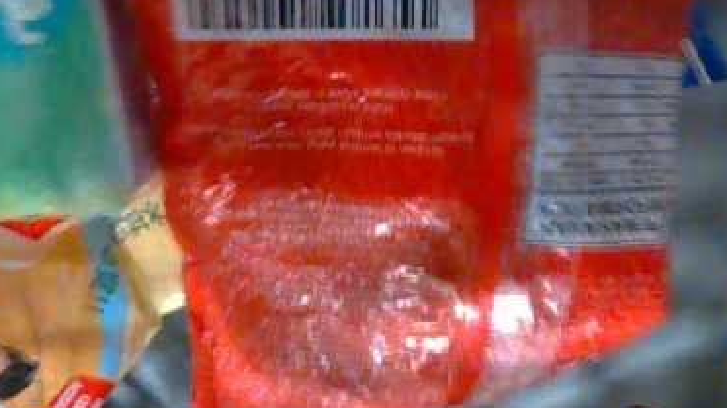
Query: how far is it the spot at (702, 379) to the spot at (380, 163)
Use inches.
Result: Roughly 5.4in
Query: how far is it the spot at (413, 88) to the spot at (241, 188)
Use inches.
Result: Roughly 1.2in
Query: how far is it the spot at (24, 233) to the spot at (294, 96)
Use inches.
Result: Roughly 3.2in
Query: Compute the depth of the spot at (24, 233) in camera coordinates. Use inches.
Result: Roughly 5.5in
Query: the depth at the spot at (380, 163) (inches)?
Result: Roughly 3.9in
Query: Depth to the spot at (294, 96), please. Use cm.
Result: Roughly 9.6cm
